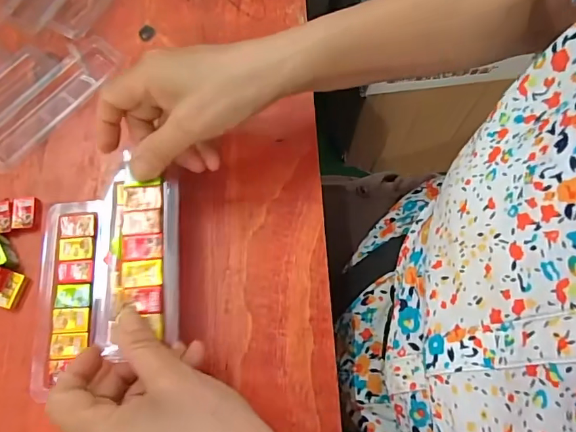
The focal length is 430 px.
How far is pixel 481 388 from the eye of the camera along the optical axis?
223 millimetres

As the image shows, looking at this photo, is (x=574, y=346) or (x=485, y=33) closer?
(x=574, y=346)

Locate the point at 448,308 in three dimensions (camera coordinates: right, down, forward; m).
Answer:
(0.087, 0.051, 0.247)

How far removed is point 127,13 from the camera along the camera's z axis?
38.1 centimetres

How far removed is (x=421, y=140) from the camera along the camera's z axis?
3.157ft

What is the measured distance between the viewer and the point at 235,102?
258mm

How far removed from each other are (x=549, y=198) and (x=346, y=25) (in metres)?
0.153

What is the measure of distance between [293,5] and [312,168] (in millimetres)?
159

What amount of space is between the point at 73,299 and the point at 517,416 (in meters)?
0.272

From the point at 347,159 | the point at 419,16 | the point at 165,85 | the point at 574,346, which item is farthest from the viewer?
the point at 347,159

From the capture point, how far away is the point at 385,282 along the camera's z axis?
35.4cm

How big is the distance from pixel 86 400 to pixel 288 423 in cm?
13.3

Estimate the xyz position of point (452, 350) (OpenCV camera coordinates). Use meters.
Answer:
(0.086, 0.071, 0.236)

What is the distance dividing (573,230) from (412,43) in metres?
0.161

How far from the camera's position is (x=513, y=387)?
0.210 m

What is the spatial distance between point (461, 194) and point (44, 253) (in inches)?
11.32

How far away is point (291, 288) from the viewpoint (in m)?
0.315

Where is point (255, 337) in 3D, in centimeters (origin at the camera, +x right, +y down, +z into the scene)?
(-2.3, 8.5, 30.2)

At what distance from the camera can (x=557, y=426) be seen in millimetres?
186

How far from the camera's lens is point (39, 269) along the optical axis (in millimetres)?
306

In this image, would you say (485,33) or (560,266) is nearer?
(560,266)

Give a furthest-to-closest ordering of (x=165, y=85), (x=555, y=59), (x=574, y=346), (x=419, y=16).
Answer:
(x=419, y=16) > (x=165, y=85) > (x=555, y=59) > (x=574, y=346)

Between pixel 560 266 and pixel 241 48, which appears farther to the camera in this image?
pixel 241 48
